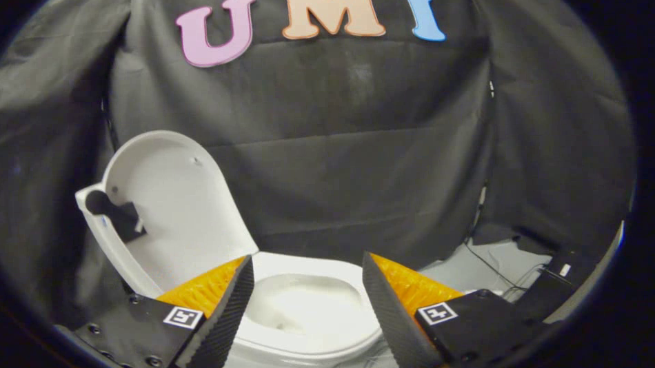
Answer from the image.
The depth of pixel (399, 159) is 30.9 inches.
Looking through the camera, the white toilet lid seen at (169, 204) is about 15.9 inches away.
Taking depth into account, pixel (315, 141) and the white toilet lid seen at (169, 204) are 19.0 inches apart.
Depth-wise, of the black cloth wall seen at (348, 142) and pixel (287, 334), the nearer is pixel (287, 334).
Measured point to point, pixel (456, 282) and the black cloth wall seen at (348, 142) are 30.2 inches apart.
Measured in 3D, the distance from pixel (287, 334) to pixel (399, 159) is 27.7 inches.
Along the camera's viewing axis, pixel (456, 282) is 28.2 inches out.
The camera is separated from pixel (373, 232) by 33.4 inches.
